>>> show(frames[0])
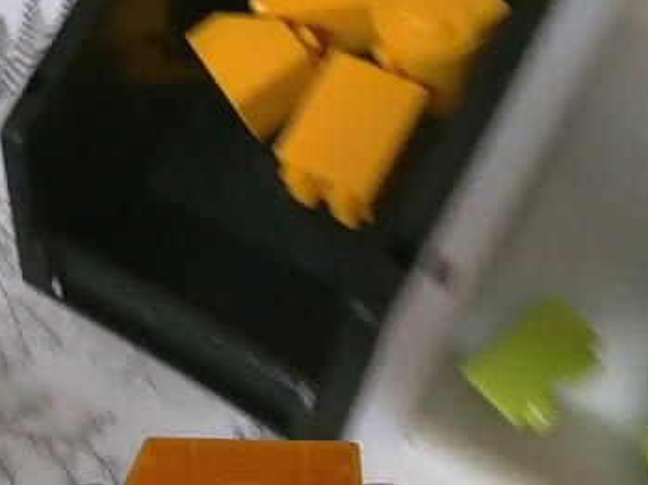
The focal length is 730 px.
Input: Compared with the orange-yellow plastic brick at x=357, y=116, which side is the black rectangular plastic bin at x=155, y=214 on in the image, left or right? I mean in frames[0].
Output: Left
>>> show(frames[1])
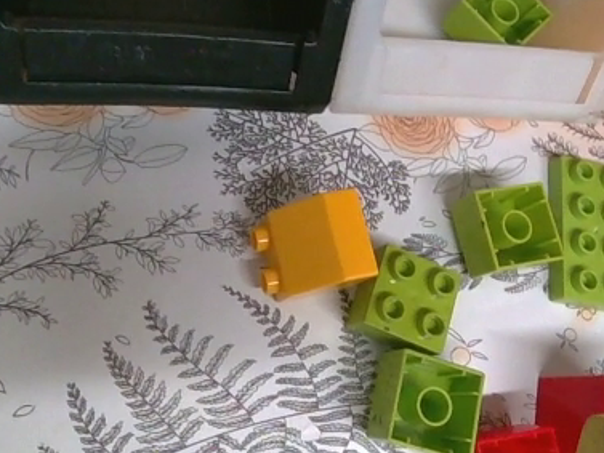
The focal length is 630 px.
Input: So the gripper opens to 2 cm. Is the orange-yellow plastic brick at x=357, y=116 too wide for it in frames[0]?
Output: Yes
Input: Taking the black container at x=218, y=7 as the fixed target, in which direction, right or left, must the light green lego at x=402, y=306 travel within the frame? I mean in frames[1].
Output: Left
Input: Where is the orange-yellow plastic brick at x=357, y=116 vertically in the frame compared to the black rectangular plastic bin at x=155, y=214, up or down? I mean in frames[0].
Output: Up
